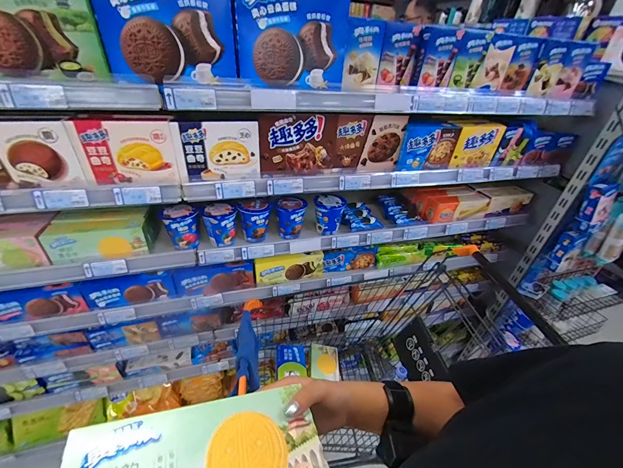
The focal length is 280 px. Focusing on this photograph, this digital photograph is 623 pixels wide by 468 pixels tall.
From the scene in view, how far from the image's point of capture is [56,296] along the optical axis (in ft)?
2.476

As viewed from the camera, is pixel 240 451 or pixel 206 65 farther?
pixel 206 65

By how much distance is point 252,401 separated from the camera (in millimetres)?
295

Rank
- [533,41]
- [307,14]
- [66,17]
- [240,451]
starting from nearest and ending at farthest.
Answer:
[240,451]
[66,17]
[307,14]
[533,41]

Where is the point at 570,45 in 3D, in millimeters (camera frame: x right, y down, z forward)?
(653, -474, 715)

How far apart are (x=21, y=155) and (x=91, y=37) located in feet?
0.910

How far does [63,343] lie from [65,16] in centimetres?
85.2

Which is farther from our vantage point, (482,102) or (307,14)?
(482,102)

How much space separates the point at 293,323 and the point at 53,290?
691 mm

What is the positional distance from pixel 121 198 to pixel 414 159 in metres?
0.751

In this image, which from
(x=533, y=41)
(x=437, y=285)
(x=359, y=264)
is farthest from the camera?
(x=437, y=285)

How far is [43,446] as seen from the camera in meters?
1.030

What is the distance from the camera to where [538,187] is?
1094mm

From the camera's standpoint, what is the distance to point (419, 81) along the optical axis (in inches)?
27.26

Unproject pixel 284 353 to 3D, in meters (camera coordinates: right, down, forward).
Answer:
(-0.096, 0.425, 1.004)

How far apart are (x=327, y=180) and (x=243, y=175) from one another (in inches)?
8.67

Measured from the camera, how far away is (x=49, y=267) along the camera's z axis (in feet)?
2.301

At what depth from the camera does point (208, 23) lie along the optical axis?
51.9 cm

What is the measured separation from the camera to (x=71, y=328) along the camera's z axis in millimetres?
818

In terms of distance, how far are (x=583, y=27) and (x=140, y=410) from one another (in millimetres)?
2303

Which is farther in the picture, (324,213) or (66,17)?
(324,213)

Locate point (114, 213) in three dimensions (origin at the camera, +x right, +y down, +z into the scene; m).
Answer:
(-0.506, -0.052, 0.728)

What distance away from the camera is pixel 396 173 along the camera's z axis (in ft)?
2.648
